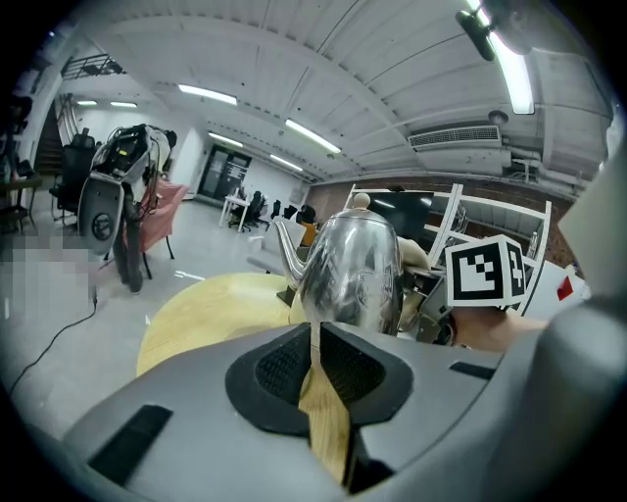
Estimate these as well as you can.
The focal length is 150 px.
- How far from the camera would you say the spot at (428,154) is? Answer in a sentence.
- The depth of the spot at (428,154) is 164 centimeters.
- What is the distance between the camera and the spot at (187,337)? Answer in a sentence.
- From where the picture was taken, the spot at (187,337) is about 18 centimeters away.
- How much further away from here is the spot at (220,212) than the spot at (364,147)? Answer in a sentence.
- The depth gap between the spot at (364,147) and the farther spot at (220,212) is 174 centimeters.
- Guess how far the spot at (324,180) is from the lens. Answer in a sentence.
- The range from the camera to the spot at (324,180) is 509 centimeters.
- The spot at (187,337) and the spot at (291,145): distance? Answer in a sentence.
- The 3D distance between the spot at (187,337) and the spot at (291,145) comes to 509 centimeters.
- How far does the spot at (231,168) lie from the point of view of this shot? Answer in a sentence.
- The spot at (231,168) is at a depth of 421 centimeters.
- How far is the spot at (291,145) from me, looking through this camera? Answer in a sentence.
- Measured from the camera, the spot at (291,145) is 397 centimeters away.
